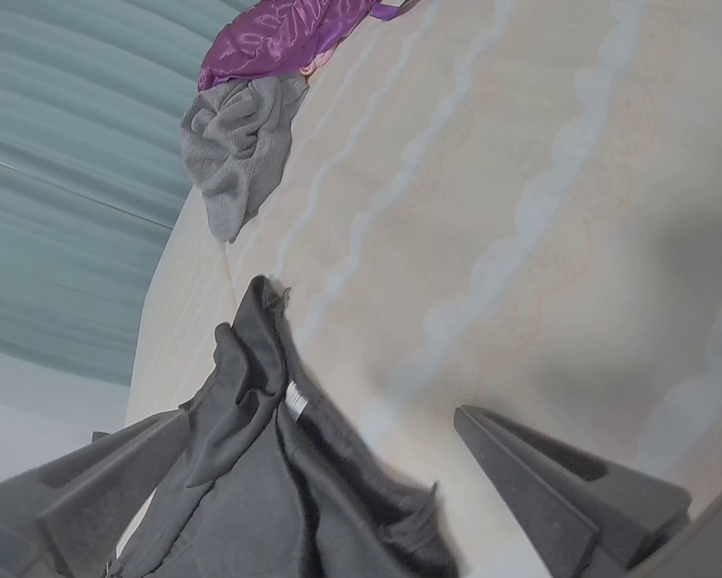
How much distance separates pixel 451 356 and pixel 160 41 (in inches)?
63.70

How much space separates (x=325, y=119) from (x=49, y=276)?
209.2 cm

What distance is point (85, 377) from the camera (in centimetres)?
175.8

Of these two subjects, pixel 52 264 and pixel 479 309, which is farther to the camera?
pixel 52 264

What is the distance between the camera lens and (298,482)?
138 millimetres

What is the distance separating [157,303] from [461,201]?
968mm

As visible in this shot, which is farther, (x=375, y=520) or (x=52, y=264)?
(x=52, y=264)

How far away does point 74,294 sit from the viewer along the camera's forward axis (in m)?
1.354

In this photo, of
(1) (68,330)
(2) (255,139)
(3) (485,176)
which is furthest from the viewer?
(1) (68,330)

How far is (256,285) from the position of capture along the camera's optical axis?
0.734ft

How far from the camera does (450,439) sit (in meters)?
0.102

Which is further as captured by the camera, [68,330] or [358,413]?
[68,330]

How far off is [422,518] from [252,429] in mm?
122

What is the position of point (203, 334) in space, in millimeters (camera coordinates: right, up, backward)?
(-194, -60, -334)

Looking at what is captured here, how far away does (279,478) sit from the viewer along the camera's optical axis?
143 millimetres

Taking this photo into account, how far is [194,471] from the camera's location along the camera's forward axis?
8.07 inches

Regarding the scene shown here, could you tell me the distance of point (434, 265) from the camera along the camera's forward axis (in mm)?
128

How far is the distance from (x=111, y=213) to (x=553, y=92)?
1.836m

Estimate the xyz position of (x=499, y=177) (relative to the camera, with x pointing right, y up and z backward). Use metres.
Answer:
(0.059, 0.045, -0.114)

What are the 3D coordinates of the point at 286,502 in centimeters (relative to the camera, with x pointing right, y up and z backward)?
(-3.5, -11.3, -13.4)

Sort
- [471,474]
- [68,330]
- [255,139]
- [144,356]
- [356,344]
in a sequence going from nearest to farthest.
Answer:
1. [471,474]
2. [356,344]
3. [255,139]
4. [144,356]
5. [68,330]

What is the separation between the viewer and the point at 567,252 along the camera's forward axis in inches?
3.55

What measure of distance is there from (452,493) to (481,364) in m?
0.047
